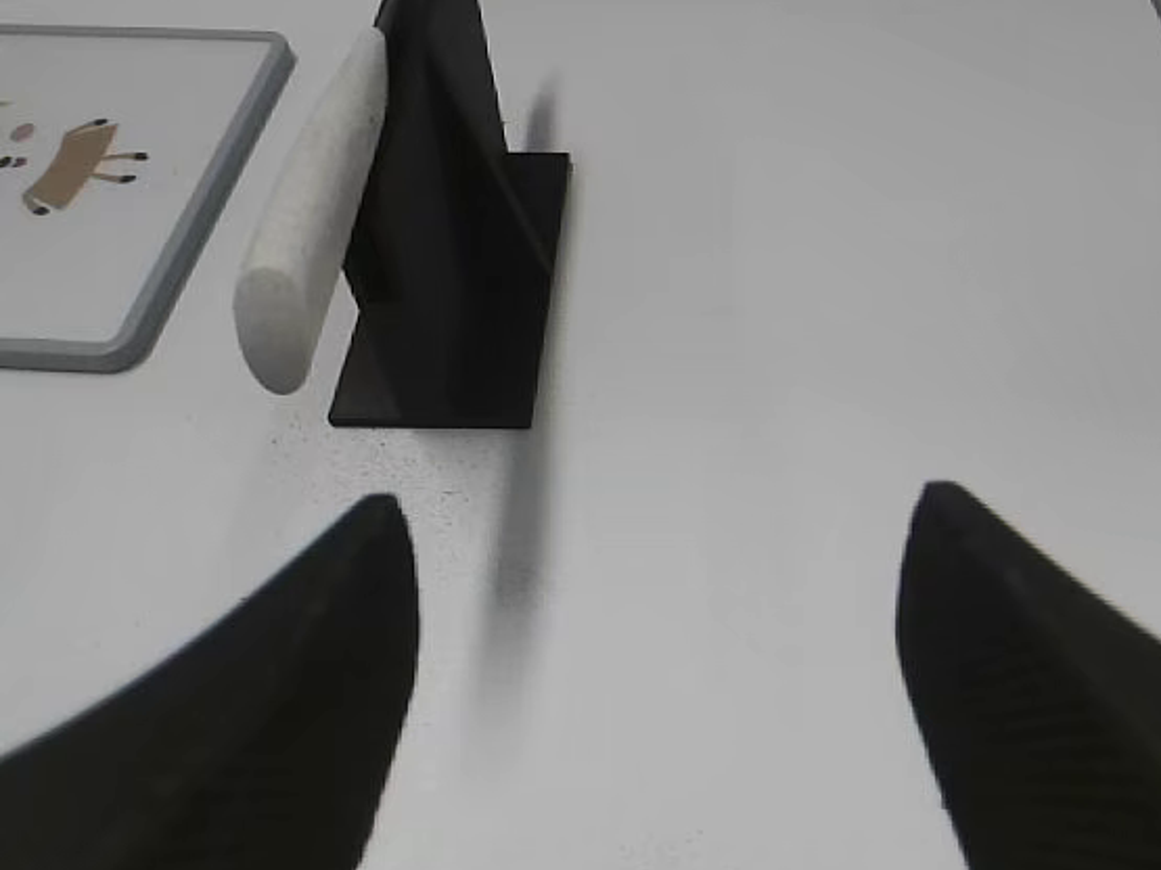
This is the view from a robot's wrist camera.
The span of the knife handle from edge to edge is 2.3 centimeters.
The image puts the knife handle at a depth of 26.8 centimeters.
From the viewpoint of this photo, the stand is 38.3 centimeters away.
